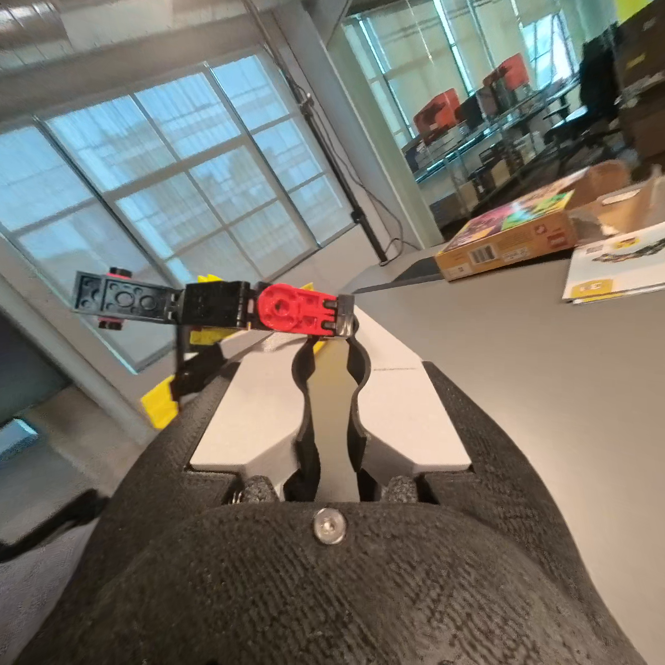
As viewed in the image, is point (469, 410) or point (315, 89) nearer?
point (469, 410)

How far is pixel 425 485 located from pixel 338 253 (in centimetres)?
340.6

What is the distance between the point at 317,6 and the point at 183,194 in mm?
2189

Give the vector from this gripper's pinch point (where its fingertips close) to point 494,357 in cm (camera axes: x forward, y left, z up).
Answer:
(8.2, -13.7, -3.5)

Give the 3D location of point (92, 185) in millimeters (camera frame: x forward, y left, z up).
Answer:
(2376, 2043, 1249)

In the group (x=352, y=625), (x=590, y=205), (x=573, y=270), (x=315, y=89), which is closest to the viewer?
(x=352, y=625)

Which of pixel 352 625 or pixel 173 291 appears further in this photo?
pixel 173 291

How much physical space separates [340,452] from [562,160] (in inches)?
175.99

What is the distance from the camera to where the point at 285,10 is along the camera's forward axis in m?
2.774

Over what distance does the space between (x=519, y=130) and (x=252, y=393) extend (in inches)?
218.40

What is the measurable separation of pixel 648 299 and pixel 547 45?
7.511 metres

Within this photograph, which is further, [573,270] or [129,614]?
[573,270]

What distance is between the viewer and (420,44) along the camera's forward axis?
12.682ft

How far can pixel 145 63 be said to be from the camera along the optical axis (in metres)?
2.458

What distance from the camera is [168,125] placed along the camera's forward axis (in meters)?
2.613

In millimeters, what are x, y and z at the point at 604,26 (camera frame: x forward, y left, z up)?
(4786, -4661, 5249)

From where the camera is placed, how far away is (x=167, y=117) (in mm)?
2612

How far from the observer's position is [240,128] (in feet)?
9.515

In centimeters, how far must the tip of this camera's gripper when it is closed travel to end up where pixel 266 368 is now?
6.9

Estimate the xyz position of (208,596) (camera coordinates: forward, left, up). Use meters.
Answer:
(0.042, 0.019, -0.040)

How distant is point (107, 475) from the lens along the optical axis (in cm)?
218.6

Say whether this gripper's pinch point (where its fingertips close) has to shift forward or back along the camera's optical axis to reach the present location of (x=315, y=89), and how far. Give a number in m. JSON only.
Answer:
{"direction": "forward", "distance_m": 2.941}

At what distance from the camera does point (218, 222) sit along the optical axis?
2823 mm

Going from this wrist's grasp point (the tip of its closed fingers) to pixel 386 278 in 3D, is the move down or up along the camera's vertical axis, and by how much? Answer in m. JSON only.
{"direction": "up", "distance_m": 0.112}

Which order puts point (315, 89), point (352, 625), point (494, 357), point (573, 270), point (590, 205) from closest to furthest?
point (352, 625) → point (494, 357) → point (573, 270) → point (590, 205) → point (315, 89)

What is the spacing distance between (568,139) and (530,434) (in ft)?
15.225

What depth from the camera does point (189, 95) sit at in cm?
268.4
